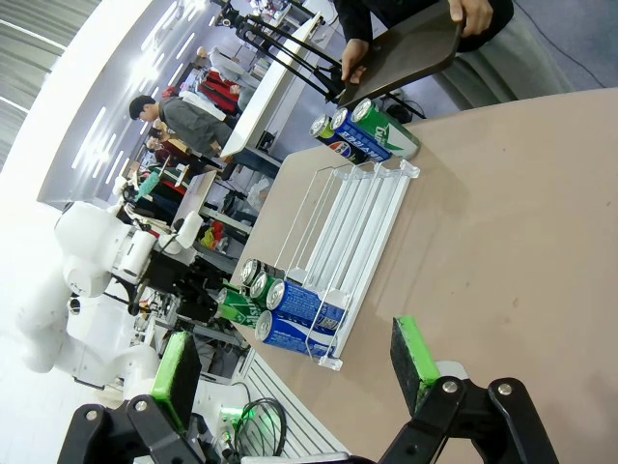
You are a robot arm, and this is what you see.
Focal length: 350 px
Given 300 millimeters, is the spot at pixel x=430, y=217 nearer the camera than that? No.
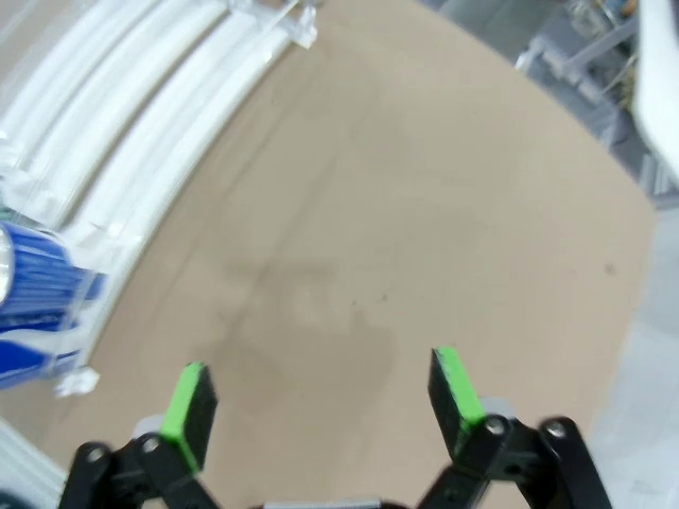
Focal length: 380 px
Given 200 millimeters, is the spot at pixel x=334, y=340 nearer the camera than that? No.
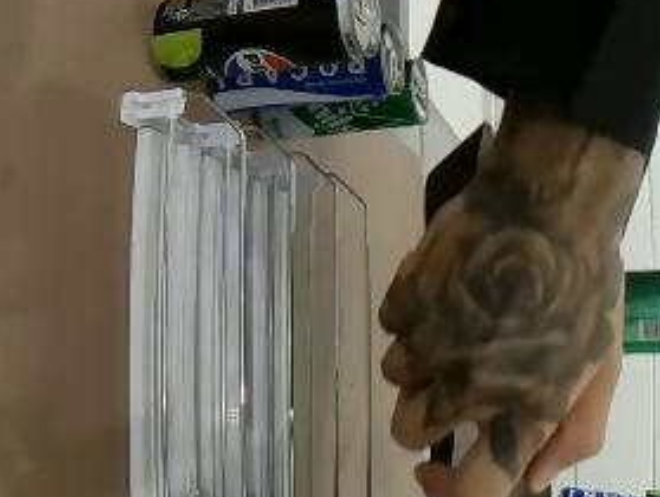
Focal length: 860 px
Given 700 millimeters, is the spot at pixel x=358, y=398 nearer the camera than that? No.
